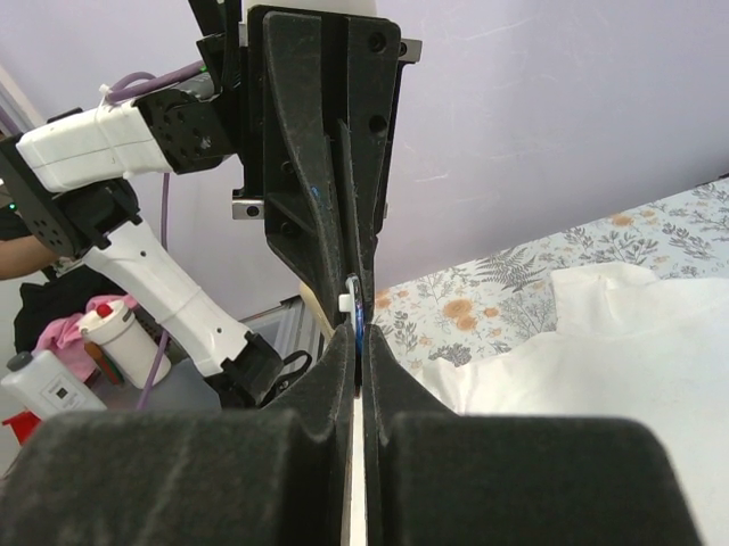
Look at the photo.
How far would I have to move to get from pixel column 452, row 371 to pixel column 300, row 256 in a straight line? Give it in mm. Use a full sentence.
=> The estimated distance from pixel column 300, row 256 to pixel column 452, row 371 is 424 millimeters.
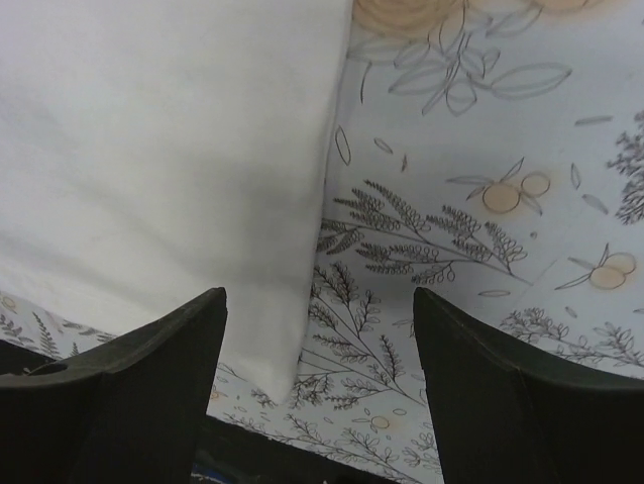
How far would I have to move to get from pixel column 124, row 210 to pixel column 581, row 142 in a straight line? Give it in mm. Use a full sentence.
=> The estimated distance from pixel column 581, row 142 to pixel column 124, row 210 is 171 millimeters.
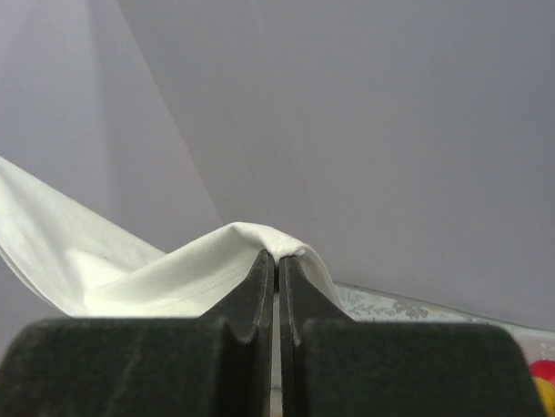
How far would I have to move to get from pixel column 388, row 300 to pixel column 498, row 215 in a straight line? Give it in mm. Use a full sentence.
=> The estimated distance from pixel column 498, row 215 to pixel column 388, row 300 is 331 millimeters.
